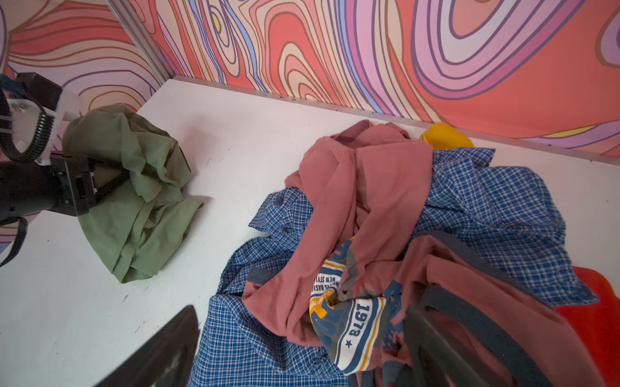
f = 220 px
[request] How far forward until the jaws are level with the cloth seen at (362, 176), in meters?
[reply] 0.177 m
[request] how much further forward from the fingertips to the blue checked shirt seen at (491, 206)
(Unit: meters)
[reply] 0.120 m
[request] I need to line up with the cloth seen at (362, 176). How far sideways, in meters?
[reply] 0.080 m right
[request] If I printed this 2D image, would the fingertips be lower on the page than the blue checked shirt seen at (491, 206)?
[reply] yes
